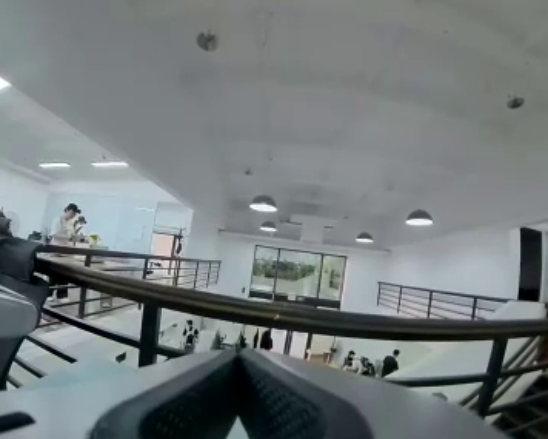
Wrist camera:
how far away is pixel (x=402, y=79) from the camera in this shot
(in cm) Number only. 265
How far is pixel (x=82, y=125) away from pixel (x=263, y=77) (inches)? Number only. 94
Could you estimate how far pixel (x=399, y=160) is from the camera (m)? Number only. 4.45
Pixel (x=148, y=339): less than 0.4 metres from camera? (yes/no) No.
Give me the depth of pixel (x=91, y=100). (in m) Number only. 1.73
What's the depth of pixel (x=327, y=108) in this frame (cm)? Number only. 348
